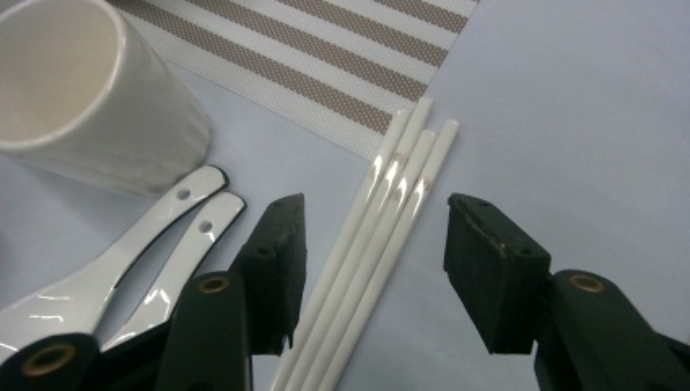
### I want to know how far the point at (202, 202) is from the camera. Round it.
The estimated depth of the point at (202, 202) from the camera is 16 centimeters.

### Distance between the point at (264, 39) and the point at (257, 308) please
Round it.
In the real scene, the point at (264, 39) and the point at (257, 308) are separated by 17 centimeters, point to point.

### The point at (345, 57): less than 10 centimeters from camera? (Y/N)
N

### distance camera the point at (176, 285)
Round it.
The point at (176, 285) is at a depth of 15 centimeters.

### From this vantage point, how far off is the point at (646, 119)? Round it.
In this image, the depth of the point at (646, 119) is roughly 16 centimeters.

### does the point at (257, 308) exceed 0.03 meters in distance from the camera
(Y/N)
Y

